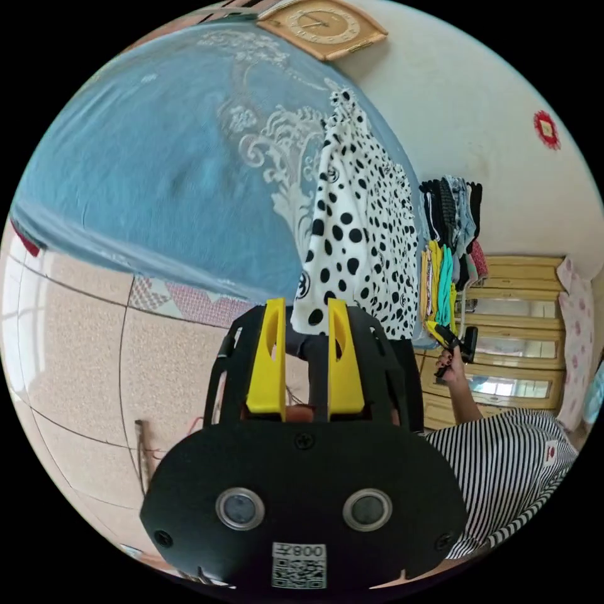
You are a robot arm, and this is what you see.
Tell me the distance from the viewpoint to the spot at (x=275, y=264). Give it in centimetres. 25.3 centimetres.
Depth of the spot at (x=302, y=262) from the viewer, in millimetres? 274 millimetres.
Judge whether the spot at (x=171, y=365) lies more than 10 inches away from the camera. Yes.
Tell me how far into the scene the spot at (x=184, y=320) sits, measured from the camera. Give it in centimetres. 77.8 centimetres.
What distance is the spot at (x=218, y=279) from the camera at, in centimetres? 23.8 centimetres.
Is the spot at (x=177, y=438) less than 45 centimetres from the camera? No.
